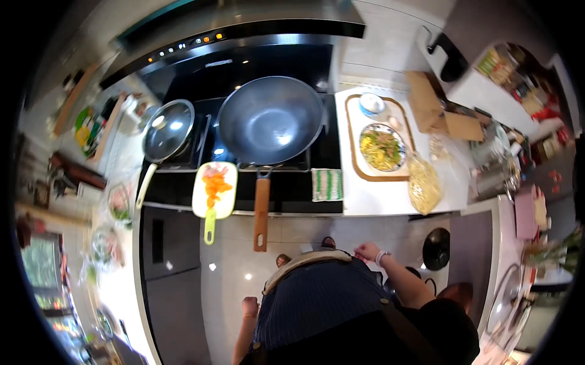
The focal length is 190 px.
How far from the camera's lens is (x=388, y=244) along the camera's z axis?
1.293 m

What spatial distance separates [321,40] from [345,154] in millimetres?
520

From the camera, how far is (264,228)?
42.5 cm

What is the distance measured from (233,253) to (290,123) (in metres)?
1.162

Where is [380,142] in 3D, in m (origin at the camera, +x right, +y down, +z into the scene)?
(0.294, -0.140, 0.632)

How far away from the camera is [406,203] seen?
0.602 meters

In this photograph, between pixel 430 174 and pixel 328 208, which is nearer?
pixel 430 174

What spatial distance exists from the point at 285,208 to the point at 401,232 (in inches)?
41.31

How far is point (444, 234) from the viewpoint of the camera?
121.8 cm

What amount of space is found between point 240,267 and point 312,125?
4.123 ft

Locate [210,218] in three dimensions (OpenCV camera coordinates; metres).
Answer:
(-0.308, 0.128, 0.588)

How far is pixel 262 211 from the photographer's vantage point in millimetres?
438

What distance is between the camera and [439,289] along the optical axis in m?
0.866

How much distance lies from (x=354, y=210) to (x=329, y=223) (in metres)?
0.750

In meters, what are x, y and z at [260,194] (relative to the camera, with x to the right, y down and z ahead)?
(-0.095, 0.032, 0.447)

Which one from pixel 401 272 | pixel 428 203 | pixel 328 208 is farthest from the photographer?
pixel 328 208

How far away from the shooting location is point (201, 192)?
605 mm

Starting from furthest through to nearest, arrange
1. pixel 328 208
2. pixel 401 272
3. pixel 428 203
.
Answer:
pixel 328 208 > pixel 428 203 > pixel 401 272

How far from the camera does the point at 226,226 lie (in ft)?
4.435

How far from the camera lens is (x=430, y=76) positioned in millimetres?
553

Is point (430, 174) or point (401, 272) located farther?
point (430, 174)

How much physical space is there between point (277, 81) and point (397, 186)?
21.71 inches
